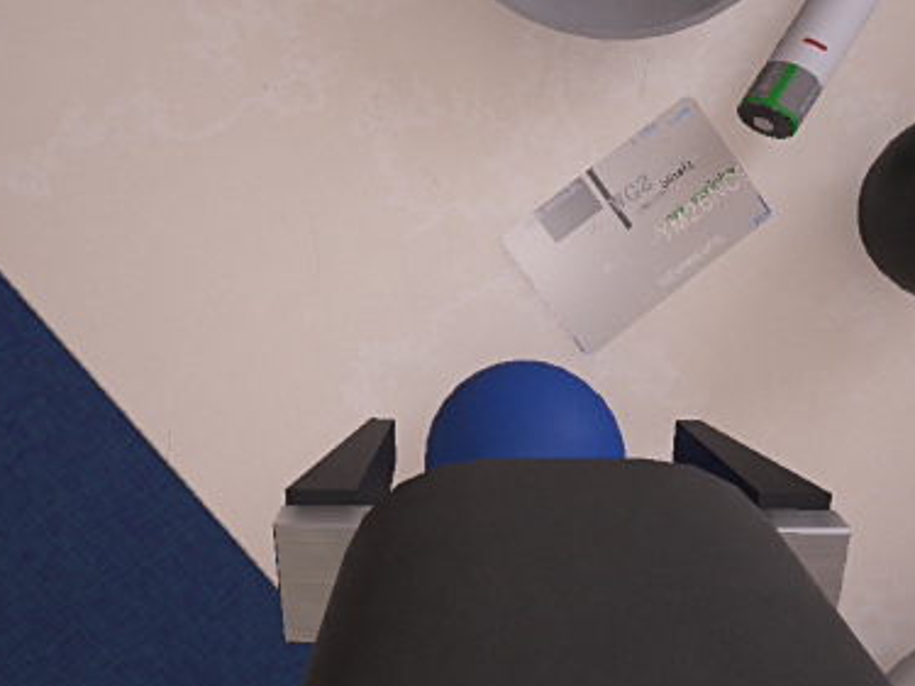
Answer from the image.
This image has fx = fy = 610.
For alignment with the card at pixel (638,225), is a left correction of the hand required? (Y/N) N.
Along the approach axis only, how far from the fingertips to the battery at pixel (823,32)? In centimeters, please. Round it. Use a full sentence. Depth-wise, along the approach, the battery at pixel (823,32) lies in front of the fingers by 8 cm.
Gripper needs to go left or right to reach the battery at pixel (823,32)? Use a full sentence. Compared with the jaws, the battery at pixel (823,32) is off to the right.
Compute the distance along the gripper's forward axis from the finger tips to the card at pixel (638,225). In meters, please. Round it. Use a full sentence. The card at pixel (638,225) lies ahead of the gripper tips, along the gripper axis, by 0.08 m.
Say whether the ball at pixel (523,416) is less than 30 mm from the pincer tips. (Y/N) Y.
